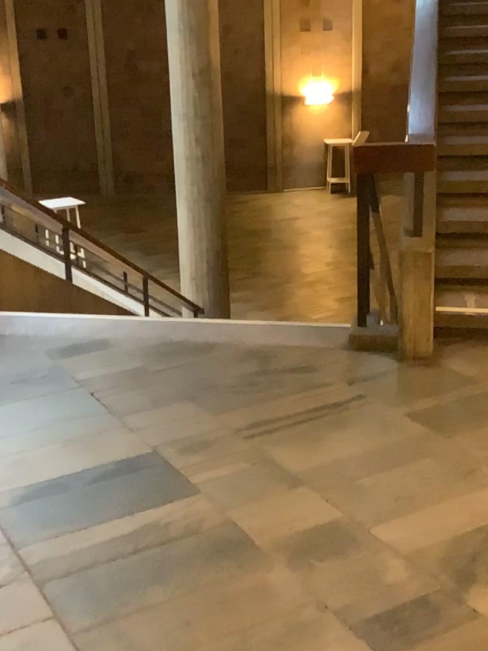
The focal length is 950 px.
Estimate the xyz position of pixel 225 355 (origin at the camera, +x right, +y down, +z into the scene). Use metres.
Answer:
(-0.08, 0.13, 4.24)

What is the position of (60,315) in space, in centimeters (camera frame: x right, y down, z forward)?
(-93, -5, 482)

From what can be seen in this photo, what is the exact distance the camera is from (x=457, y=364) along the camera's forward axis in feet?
13.1

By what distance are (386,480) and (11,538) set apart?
1175 mm

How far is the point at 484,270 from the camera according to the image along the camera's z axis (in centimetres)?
465

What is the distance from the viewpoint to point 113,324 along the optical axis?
4.66m

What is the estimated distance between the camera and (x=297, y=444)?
3345 millimetres

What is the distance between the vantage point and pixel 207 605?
2.46 meters

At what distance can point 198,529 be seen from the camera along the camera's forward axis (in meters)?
2.82

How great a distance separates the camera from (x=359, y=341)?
4368 millimetres

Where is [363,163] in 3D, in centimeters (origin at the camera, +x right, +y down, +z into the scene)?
(49, -66, 387)

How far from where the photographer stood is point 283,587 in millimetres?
2530

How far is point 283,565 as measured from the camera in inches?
104
